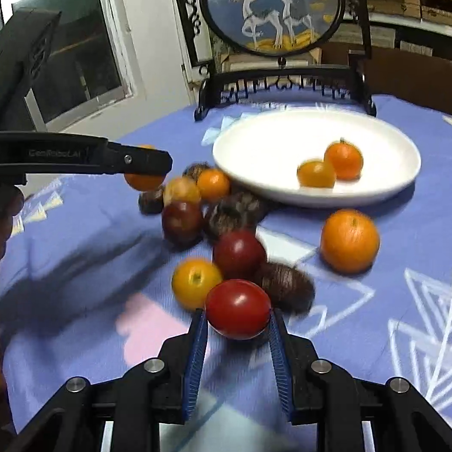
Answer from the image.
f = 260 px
[INFO] breadth of the red tomato: 3 cm
[INFO] depth reading for the white oval plate: 34 cm
[INFO] distance camera to the red tomato: 11 cm
